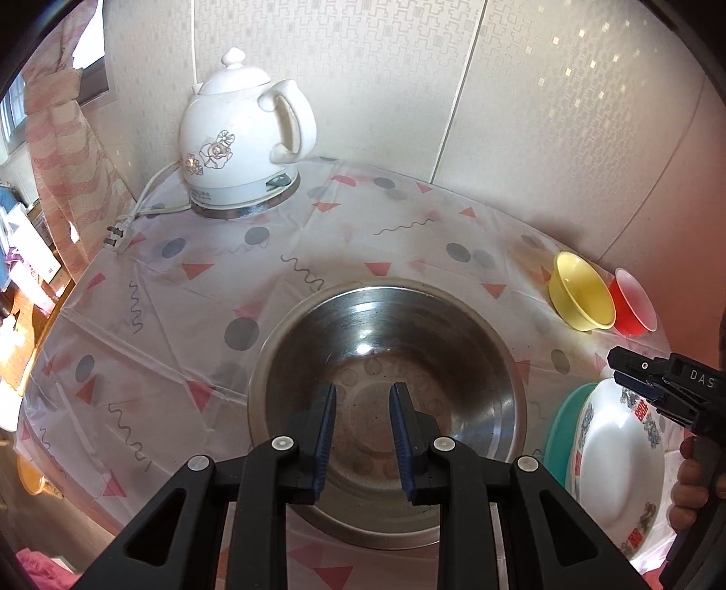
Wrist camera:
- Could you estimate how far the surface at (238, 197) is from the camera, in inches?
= 10.7
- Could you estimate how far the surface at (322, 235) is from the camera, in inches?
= 11.3
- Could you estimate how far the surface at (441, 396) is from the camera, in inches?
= 8.3
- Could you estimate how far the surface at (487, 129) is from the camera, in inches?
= 11.5
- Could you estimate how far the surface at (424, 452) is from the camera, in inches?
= 2.9
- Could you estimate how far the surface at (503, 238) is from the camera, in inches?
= 13.4
